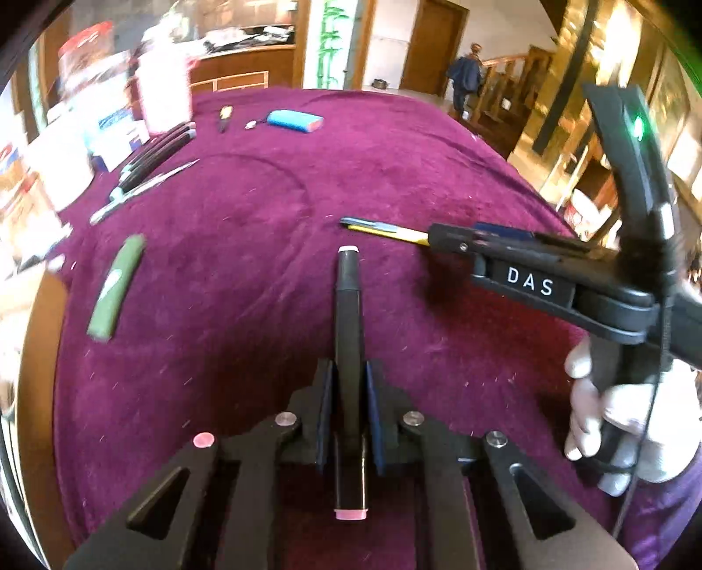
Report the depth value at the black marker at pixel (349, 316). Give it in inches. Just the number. 5.5
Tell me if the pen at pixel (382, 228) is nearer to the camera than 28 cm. yes
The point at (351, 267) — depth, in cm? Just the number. 16.0
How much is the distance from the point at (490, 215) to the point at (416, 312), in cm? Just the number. 16.0
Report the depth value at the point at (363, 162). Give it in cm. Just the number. 25.8
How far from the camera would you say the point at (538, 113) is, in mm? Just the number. 1285
